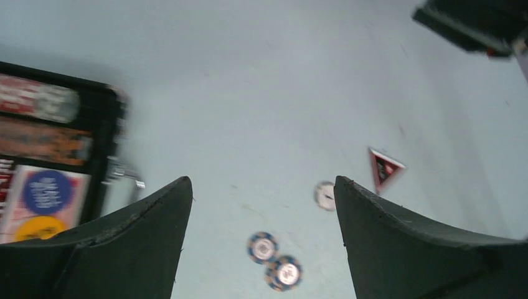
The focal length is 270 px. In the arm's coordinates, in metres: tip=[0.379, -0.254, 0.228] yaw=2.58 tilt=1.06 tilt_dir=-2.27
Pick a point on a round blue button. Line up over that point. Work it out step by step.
Round blue button: pixel (47, 194)
Going straight down, the gripper lands at: (225, 190)
Offset right in the image ≈ -0.191 m
Offset up in the image ≈ -0.007 m
Image right, in the arm's axes = (cos(yaw), sin(yaw)) = (cos(2.58), sin(2.58)) = (-0.846, 0.533)
Image up, in the arm's axes = (-sin(yaw), cos(yaw)) = (-0.533, -0.846)
Move = offset right × image right + offset up × image up = -0.191 × (-0.846, 0.533) + (-0.007) × (-0.533, -0.846) = (0.165, -0.096) m
New position = tip + move = (0.379, -0.254) + (0.165, -0.096) = (0.544, -0.350) m
Distance to move = √(0.165² + (-0.096)²) = 0.191 m
Lined up before the move (within 0.02 m)? 0.191 ≥ 0.02, so no
